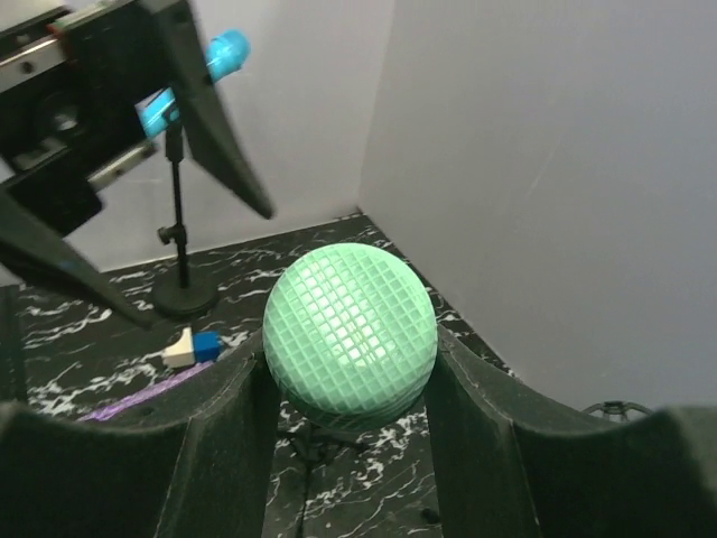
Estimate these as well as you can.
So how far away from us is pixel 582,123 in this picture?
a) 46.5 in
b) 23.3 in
b)
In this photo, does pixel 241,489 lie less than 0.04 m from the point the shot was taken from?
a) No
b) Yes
a)
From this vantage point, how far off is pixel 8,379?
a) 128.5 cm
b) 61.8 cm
b)
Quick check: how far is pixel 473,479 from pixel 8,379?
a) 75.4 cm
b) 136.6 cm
a)
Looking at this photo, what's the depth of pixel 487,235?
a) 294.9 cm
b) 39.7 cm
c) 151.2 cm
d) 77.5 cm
d)
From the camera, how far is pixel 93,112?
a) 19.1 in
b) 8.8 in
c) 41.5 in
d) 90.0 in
b)
